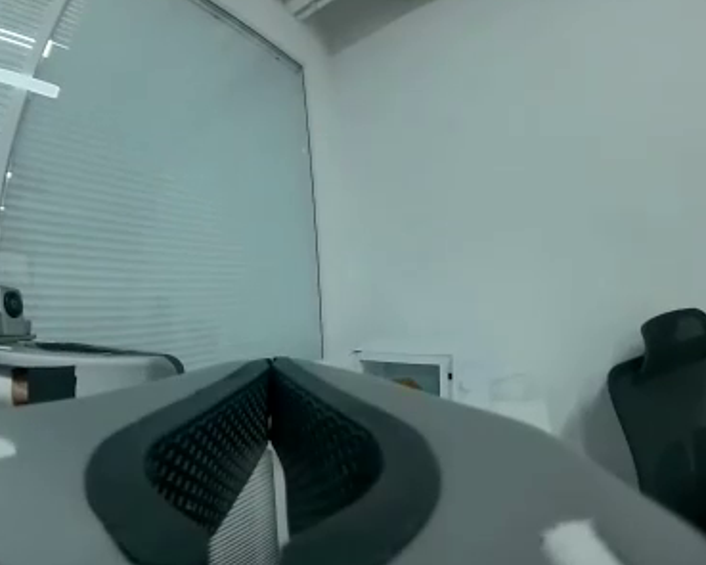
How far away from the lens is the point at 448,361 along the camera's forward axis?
1.027 m

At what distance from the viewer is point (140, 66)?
563 millimetres

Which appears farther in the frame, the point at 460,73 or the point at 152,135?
the point at 460,73

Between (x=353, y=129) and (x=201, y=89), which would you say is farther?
(x=353, y=129)

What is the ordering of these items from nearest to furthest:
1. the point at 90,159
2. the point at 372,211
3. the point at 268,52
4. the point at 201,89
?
the point at 90,159 → the point at 201,89 → the point at 268,52 → the point at 372,211

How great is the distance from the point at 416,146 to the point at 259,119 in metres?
0.813

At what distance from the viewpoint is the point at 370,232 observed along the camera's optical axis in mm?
1559

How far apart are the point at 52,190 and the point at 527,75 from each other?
1.860 m

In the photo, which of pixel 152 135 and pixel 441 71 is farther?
pixel 441 71

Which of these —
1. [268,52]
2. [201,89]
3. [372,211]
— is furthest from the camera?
[372,211]

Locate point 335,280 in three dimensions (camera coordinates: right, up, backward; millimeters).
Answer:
(-85, 8, -1471)

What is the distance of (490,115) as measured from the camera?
1219mm

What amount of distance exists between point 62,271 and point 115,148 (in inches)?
14.21

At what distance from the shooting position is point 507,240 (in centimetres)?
124.2

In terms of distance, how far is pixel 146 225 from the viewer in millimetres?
647

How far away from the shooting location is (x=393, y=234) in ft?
4.919

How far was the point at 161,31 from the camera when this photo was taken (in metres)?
0.598

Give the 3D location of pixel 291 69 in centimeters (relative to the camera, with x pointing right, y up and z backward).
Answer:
(-27.4, 110.2, -122.9)

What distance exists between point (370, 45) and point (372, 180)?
3.020ft

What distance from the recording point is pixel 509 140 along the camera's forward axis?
1.194 m

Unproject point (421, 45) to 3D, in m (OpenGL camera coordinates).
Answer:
(0.465, 1.296, -1.325)

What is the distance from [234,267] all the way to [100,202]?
18.95 inches

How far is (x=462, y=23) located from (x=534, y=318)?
1.512 metres
